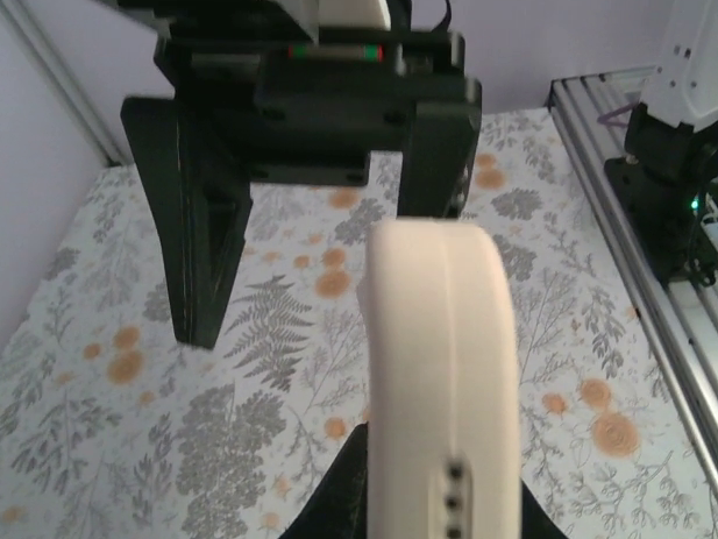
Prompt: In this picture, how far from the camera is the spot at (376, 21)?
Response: Estimated at 15.8 cm.

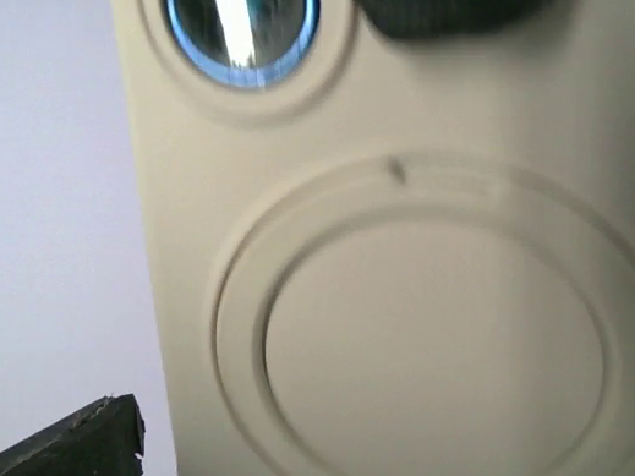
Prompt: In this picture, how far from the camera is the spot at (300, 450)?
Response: Estimated at 7.2 cm.

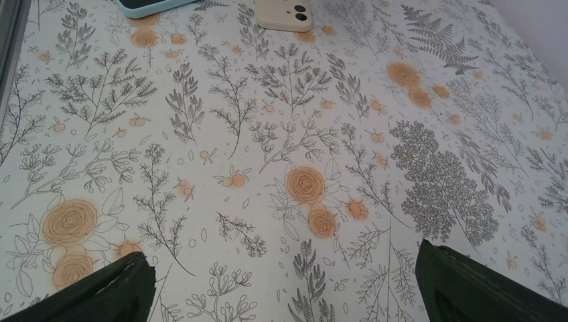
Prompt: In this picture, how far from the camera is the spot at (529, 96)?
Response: Estimated at 40.8 cm.

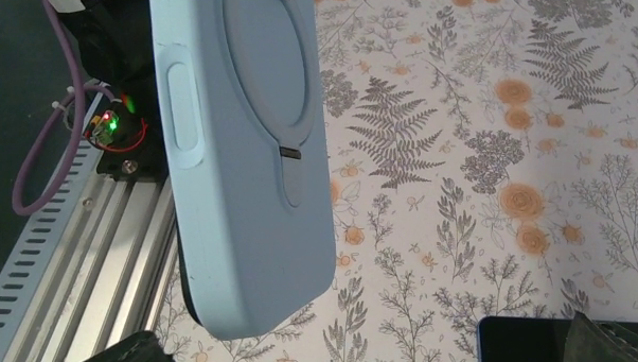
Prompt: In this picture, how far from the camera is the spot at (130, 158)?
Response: Estimated at 47.9 cm.

